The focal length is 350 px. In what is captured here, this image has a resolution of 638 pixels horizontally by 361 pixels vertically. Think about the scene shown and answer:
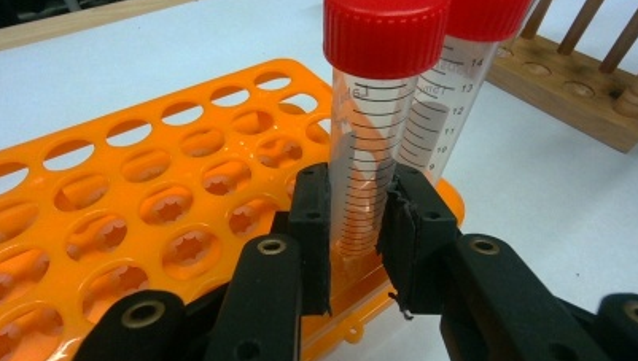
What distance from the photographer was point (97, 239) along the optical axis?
4.42 inches

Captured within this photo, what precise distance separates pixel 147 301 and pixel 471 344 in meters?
0.061

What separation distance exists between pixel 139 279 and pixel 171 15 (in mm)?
295

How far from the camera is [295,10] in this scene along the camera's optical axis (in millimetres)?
330

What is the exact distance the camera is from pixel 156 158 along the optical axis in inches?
5.35

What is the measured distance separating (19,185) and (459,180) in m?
0.196

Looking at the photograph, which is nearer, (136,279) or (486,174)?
(136,279)

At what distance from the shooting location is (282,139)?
14.2 cm

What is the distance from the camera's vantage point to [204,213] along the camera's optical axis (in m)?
0.116

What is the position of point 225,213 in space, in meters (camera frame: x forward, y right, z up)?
(0.116, -0.031, -0.011)

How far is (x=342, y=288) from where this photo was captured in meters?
0.088

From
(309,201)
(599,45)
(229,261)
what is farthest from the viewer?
(599,45)

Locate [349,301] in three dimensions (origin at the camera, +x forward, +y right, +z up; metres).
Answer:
(0.087, 0.008, -0.030)

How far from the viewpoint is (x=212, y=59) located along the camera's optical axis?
0.888 ft

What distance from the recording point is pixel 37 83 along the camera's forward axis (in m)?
0.248

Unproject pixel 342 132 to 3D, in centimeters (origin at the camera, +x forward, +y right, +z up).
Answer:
(6.5, 0.4, 0.9)

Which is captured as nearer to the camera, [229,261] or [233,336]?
[233,336]

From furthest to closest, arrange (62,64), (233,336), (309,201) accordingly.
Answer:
(62,64) > (309,201) > (233,336)

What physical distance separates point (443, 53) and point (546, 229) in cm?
14.1

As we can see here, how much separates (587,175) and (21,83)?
37.5cm

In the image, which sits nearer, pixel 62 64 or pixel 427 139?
pixel 427 139

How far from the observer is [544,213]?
0.176 m

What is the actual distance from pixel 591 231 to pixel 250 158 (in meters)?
0.170
